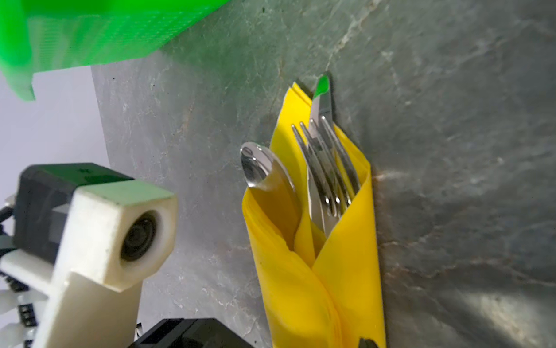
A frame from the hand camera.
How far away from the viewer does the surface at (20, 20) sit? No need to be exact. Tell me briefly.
The distance between the lens and the surface at (20, 20) is 9 centimeters.
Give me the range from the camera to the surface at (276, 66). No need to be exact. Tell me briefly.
The distance from the camera to the surface at (276, 66) is 14 centimeters.
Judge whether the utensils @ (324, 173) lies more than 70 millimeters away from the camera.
Yes
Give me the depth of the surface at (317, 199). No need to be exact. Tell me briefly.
The surface at (317, 199) lies at roughly 13 centimeters from the camera.
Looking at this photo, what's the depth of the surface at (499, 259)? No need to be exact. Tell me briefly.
The range from the camera to the surface at (499, 259) is 8 centimeters.
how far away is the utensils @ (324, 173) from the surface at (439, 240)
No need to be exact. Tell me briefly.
The straight-line distance between the surface at (439, 240) and the utensils @ (324, 173) is 5 centimeters.
